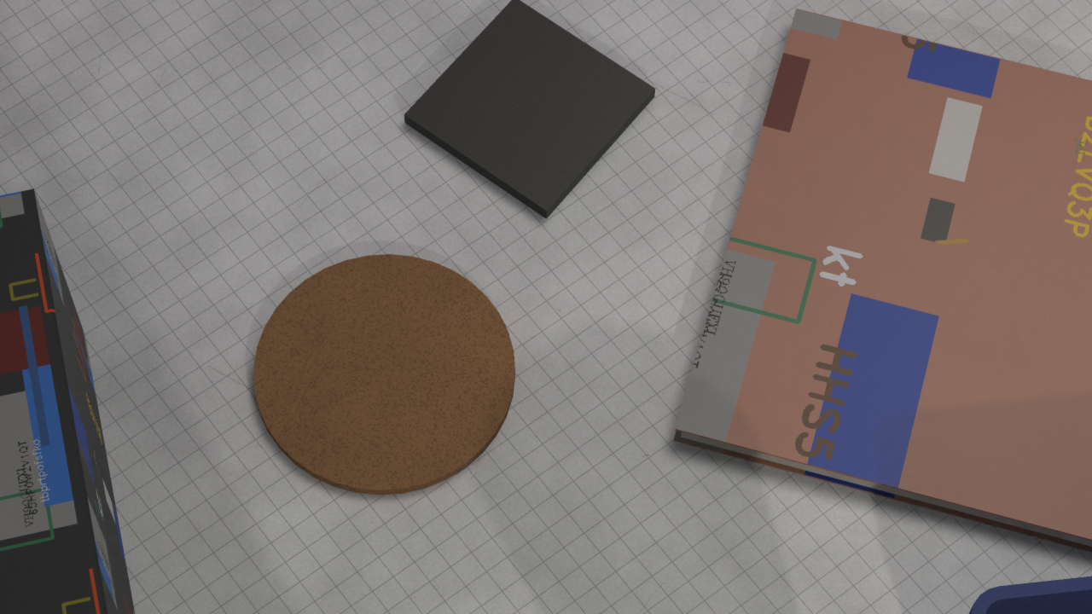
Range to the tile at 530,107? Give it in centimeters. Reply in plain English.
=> Depth: 84 centimeters.
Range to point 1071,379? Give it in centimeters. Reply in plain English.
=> Depth: 79 centimeters.
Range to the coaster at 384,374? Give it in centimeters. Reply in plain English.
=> Depth: 79 centimeters.
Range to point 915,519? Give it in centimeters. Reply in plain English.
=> Depth: 77 centimeters.
